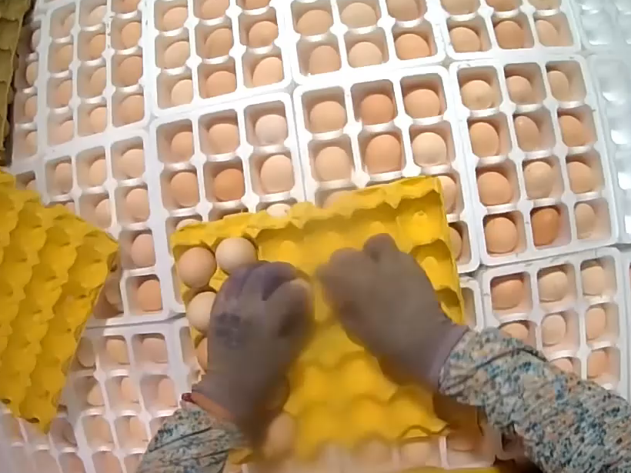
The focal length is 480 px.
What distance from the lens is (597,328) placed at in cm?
52.2

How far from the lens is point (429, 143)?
1.771ft

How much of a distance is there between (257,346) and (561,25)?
0.54 meters

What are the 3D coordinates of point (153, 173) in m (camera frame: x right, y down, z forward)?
(-0.201, -0.078, 0.559)

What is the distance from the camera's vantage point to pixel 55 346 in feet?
1.76

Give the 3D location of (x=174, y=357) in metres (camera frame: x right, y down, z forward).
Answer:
(-0.177, 0.150, 0.560)

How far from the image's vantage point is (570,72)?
512mm

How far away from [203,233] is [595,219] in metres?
0.47

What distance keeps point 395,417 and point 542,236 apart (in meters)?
0.29

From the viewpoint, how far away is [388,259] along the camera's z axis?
1.408ft

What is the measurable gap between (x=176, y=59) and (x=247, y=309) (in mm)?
360

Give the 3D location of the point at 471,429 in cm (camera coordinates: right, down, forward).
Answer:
(19.3, 24.3, 53.4)

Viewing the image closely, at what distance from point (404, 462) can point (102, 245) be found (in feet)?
1.52

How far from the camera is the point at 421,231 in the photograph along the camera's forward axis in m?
0.50

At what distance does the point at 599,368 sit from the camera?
1.723 ft

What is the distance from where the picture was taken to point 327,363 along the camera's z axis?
50.6 cm

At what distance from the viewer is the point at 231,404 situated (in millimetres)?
412

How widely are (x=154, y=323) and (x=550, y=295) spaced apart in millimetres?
489
